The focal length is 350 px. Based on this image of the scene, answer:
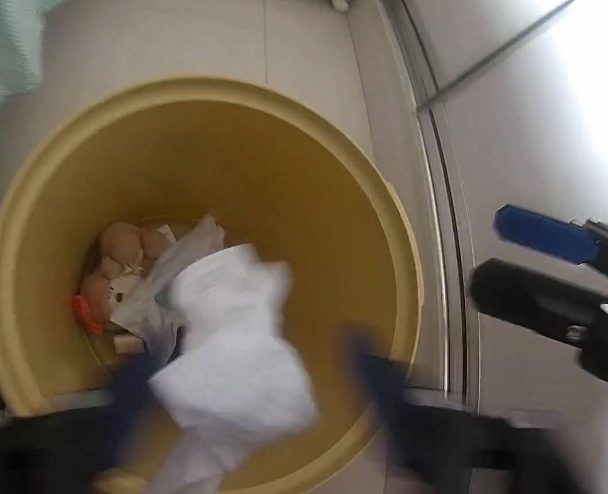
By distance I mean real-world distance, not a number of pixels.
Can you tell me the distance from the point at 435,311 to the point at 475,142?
10.20 inches

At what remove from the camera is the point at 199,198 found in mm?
378

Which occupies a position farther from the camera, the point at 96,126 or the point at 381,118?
the point at 381,118

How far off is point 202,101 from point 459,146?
42.5 centimetres

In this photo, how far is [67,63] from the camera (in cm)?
41.1

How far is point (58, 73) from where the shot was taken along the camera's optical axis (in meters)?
0.402

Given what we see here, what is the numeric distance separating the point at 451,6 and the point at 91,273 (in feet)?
2.366

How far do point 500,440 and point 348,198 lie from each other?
246mm

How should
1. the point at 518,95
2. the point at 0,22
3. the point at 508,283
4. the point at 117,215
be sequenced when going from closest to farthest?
the point at 508,283
the point at 0,22
the point at 117,215
the point at 518,95

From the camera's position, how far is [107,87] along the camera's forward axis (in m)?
0.440

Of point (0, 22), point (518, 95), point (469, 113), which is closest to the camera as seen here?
point (0, 22)

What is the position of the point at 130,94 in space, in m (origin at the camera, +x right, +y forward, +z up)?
(-0.109, 0.191, 0.099)

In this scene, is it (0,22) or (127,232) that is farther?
(127,232)

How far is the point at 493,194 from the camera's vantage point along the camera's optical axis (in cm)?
44.7

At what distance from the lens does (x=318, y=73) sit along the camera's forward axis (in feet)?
2.139

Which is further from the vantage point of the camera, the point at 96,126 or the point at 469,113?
the point at 469,113

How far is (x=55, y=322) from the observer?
0.752ft

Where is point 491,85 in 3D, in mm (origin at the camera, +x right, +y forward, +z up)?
(293, 443, 240)

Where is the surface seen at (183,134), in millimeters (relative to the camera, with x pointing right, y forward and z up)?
(-93, 258, 90)

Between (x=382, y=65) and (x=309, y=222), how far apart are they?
19.03 inches

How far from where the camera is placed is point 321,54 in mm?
671

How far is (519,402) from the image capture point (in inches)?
14.21

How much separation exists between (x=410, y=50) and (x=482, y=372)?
57.9 cm
